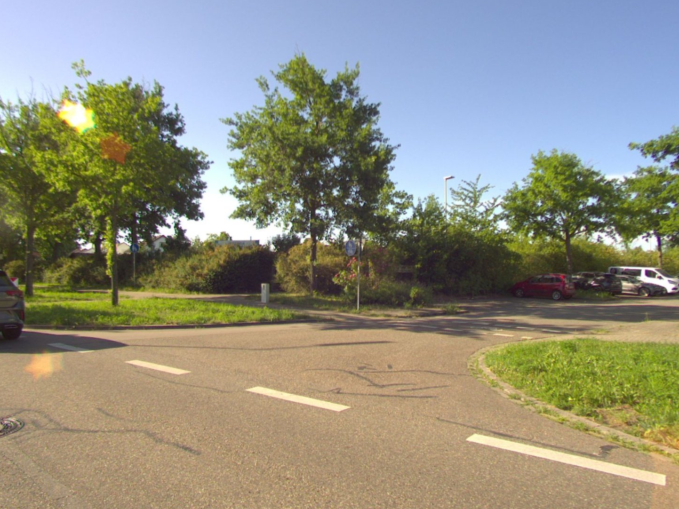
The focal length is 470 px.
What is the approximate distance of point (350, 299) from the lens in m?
20.4

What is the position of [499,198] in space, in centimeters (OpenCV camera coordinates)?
(1003, -342, 3001)

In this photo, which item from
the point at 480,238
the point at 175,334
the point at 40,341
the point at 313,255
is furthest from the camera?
the point at 480,238

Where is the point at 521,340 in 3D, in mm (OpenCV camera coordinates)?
(4467, 2062, 11718)

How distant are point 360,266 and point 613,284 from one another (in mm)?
19008

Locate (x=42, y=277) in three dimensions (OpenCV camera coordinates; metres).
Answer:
(-26.78, 2.02, 41.39)

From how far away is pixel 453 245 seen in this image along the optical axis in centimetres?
2830

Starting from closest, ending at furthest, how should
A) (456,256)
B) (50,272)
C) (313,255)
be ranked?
(313,255), (456,256), (50,272)

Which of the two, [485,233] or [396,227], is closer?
[396,227]

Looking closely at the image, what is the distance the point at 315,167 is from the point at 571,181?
18243mm

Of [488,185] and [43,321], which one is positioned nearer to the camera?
[43,321]

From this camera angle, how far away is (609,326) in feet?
50.4

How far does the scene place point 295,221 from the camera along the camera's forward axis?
19.0m

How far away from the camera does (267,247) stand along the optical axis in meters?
27.8

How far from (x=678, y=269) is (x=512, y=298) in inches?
1207

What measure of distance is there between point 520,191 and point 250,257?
18.4 m

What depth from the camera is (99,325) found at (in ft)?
40.3

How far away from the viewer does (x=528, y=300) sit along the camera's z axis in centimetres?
2799

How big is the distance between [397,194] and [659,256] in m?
32.1

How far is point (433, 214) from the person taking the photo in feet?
90.7

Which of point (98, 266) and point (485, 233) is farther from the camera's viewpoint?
point (98, 266)

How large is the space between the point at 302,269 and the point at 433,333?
38.1ft

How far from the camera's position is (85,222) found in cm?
3008
